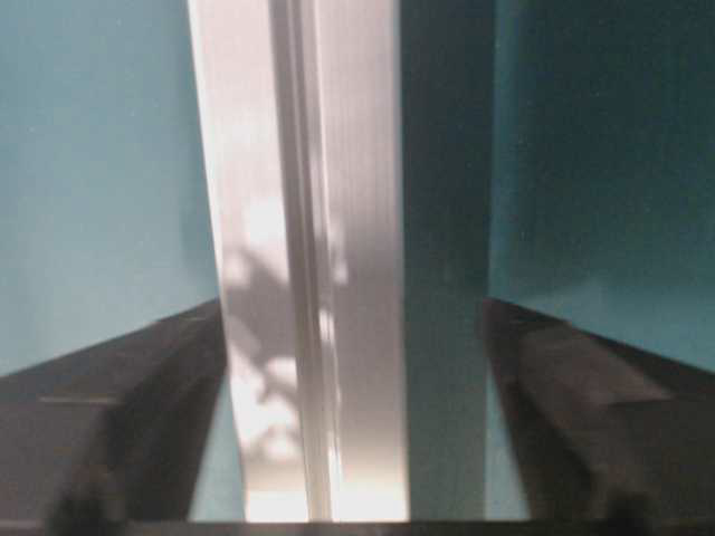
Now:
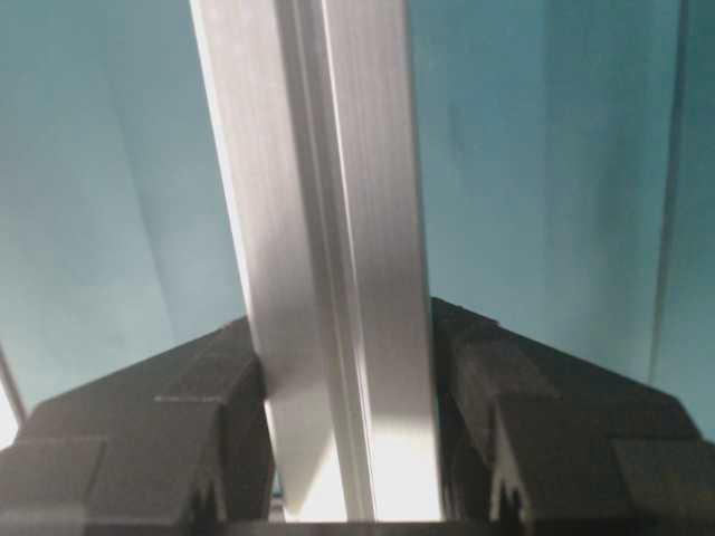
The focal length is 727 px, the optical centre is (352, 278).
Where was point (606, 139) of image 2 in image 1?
out of view
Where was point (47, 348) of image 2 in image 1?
out of view
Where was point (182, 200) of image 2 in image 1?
out of view
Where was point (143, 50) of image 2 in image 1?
out of view
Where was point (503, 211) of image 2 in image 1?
out of view
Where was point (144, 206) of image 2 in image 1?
out of view
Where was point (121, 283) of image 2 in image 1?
out of view
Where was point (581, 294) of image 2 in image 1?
out of view
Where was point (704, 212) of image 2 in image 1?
out of view
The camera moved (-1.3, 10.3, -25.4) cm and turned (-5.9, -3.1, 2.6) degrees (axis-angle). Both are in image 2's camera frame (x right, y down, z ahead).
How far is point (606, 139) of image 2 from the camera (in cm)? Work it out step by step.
Same point in image 1: out of view, so can't triangulate
Depth ~ 43.1 cm
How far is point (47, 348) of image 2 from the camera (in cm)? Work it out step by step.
Same point in image 1: out of view, so can't triangulate
Depth ~ 52.5 cm
